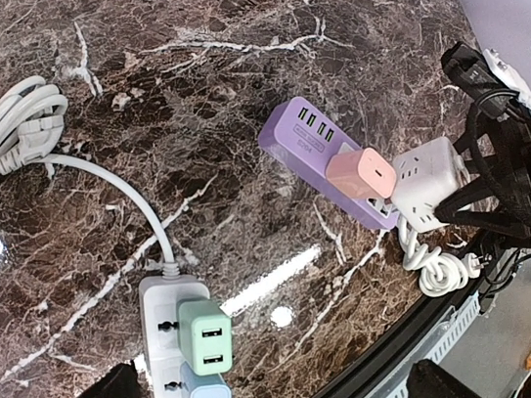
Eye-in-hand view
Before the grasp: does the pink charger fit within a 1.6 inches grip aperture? no
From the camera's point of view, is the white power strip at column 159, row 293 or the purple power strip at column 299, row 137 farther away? the purple power strip
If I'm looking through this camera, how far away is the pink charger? 10 inches
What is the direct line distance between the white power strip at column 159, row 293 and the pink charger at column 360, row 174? 7 inches
